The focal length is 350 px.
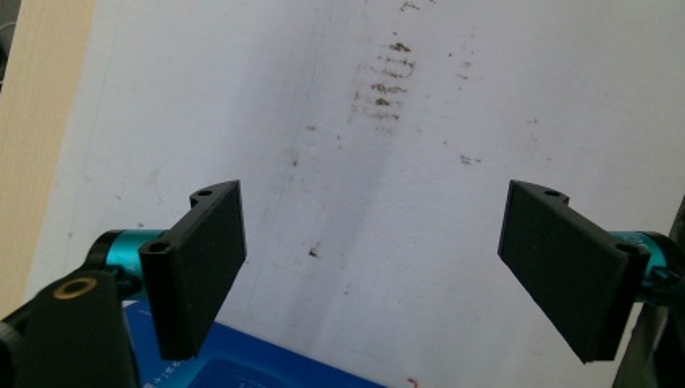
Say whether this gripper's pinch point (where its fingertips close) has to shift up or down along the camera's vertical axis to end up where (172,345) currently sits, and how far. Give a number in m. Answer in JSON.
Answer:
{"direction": "down", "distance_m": 0.024}

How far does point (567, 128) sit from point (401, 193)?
137mm

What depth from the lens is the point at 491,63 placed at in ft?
0.89

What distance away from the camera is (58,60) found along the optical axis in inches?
12.96

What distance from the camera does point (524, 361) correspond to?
0.28 meters

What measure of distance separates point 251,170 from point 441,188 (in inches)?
6.19

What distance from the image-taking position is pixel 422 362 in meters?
0.29

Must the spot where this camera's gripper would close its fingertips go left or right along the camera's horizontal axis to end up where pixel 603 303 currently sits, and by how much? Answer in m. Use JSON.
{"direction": "right", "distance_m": 0.042}

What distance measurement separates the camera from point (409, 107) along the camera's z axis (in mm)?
280

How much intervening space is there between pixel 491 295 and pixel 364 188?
13.3cm

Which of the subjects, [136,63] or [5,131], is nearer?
[136,63]

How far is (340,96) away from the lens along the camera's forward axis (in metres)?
0.28

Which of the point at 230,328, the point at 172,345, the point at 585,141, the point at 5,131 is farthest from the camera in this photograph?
the point at 5,131

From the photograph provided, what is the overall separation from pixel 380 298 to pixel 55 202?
302 mm

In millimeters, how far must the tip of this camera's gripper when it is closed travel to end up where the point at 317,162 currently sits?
181

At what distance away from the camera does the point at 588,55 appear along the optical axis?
0.27 meters

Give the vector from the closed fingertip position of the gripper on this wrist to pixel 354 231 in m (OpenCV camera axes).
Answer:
(0.000, 0.024, 0.174)

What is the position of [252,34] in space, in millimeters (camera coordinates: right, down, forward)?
(-75, -132, 290)

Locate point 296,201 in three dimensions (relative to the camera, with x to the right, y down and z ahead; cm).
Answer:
(-3.8, 0.6, 29.1)

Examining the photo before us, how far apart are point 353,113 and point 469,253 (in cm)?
14.5

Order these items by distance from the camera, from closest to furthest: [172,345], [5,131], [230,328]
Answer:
[172,345], [230,328], [5,131]

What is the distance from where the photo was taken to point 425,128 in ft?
0.92

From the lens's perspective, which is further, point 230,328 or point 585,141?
point 230,328

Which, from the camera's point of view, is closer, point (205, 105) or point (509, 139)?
point (509, 139)

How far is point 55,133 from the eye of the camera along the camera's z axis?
1.088 ft

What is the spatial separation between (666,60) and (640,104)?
3.6 cm

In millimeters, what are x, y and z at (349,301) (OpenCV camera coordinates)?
(6, 89, 290)
